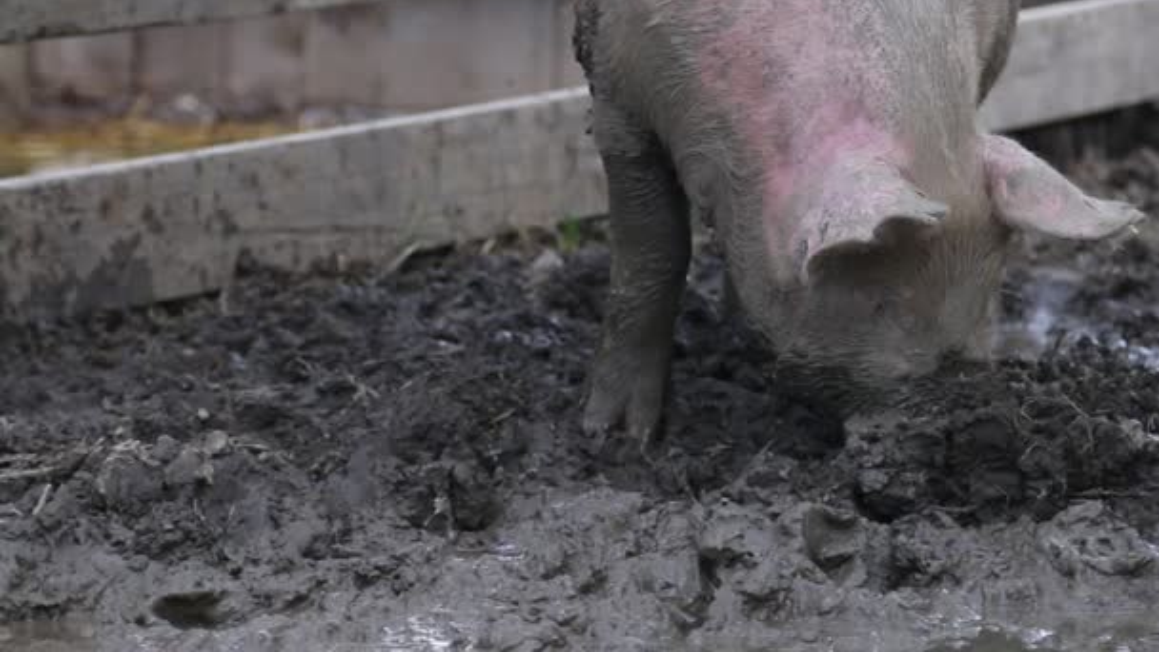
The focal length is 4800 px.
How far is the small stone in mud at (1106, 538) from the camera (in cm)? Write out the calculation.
Edge pixels: (1044, 546), (1152, 546)
True size ≈ 18.0 cm
Size in the image = 1152 - 1044 = 108 px
Distance = focal length × true size / size in the image = 4800 × 18.0 / 108 = 800.0 cm
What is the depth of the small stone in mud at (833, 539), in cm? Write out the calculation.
Edge pixels: (833, 507), (833, 575)
True size ≈ 11.1 cm
Size in the image = 575 - 507 = 68 px
Distance = focal length × true size / size in the image = 4800 × 11.1 / 68 = 783.5 cm
